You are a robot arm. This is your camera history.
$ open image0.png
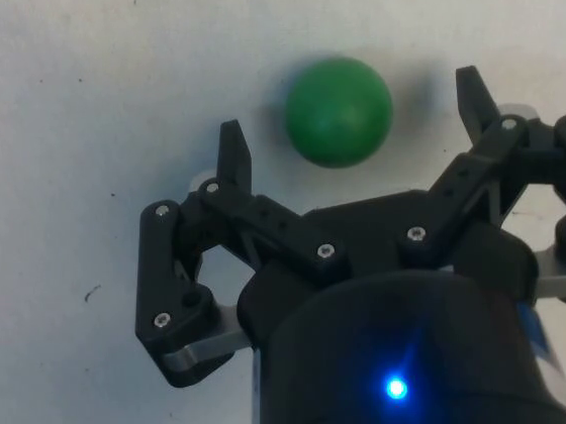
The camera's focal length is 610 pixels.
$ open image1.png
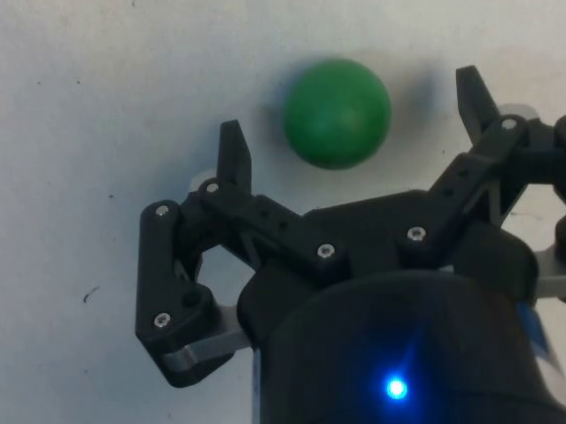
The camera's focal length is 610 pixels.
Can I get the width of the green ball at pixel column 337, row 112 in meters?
0.041 m
